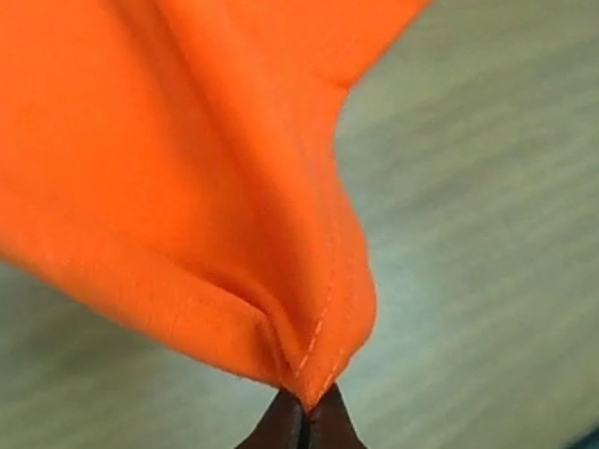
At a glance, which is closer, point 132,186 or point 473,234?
point 132,186

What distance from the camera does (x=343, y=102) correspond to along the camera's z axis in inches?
9.22

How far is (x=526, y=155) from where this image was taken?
0.851ft

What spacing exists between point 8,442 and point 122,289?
0.053 m

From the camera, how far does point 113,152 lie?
0.204 meters

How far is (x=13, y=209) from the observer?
0.192 meters

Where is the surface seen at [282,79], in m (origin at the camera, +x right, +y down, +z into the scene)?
(-0.005, -0.043, 0.219)

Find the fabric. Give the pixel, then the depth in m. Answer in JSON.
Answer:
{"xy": [123, 89], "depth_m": 0.205}

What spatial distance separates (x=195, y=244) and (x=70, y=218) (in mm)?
35

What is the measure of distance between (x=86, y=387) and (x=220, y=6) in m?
0.116

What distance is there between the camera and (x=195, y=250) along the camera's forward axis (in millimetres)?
205

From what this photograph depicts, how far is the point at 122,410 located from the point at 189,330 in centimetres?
3.4

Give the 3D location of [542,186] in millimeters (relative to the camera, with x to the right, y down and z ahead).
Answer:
(92, -14, 261)

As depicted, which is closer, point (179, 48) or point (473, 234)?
point (179, 48)

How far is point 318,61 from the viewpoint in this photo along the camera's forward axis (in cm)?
23.0

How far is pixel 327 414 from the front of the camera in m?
0.119

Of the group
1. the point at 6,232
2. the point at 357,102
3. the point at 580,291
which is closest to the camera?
the point at 6,232

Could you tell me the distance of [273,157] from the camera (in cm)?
20.2
